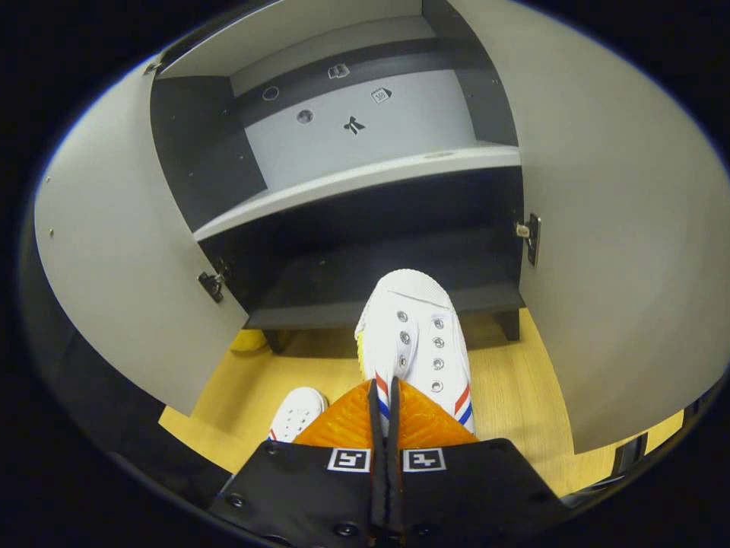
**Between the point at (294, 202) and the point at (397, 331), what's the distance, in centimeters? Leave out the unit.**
20.5

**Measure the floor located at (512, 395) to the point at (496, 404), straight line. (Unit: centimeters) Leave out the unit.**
2.9

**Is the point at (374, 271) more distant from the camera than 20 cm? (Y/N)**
Y

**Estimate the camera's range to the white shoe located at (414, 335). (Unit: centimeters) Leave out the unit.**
15.1

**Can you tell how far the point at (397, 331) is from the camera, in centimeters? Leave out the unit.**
14.7

